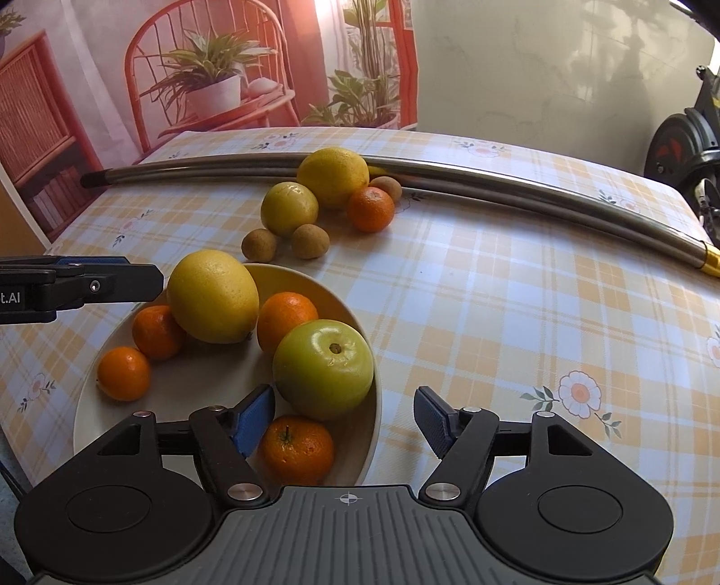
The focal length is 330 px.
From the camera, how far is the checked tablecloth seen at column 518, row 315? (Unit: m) 0.198 meters.
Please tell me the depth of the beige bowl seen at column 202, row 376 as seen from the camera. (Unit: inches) 7.7 inches.
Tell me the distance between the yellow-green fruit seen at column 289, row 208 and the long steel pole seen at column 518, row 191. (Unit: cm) 19.3 centimeters.
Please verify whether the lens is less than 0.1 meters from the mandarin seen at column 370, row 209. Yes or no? No.
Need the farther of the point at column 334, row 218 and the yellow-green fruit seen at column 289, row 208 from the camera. The point at column 334, row 218.
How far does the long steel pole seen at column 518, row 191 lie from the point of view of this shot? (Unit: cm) 24.8 centimeters.
